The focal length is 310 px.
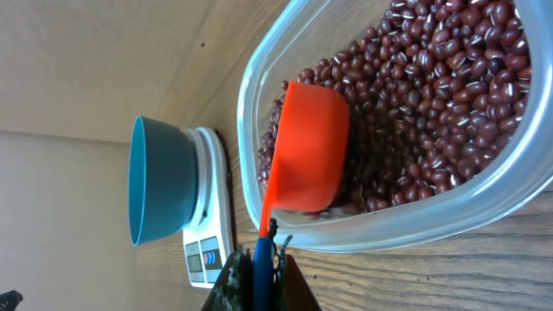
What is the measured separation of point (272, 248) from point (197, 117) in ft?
1.55

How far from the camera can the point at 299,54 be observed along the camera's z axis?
178mm

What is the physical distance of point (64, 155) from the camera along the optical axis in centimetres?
104.7

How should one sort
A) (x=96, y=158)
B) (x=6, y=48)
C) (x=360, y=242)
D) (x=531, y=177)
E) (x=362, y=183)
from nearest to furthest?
(x=531, y=177) < (x=360, y=242) < (x=362, y=183) < (x=6, y=48) < (x=96, y=158)

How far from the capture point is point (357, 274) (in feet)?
0.68

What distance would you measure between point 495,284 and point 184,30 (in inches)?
23.16

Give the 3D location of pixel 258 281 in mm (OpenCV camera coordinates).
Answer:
(-4, 30, 74)

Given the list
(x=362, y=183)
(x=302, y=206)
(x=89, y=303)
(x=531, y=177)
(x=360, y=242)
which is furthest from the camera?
(x=89, y=303)

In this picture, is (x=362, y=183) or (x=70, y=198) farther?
(x=70, y=198)

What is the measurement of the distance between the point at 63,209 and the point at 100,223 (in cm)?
12.4

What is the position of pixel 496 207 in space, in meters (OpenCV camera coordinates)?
(0.057, 0.014, 0.080)

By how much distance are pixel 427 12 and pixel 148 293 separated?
3.029 ft

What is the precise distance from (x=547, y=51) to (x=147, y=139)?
0.34 m

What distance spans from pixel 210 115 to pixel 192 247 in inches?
7.81

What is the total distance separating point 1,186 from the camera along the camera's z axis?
36.82 inches

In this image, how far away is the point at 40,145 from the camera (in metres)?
1.01

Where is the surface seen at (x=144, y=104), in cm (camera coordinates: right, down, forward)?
(-36.3, -14.1, 84.0)

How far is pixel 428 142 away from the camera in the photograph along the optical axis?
0.14m

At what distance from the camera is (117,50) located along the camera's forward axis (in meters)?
0.61

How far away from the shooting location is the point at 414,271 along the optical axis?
173mm

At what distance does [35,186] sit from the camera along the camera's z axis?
3.226 feet

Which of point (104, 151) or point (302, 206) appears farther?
point (104, 151)
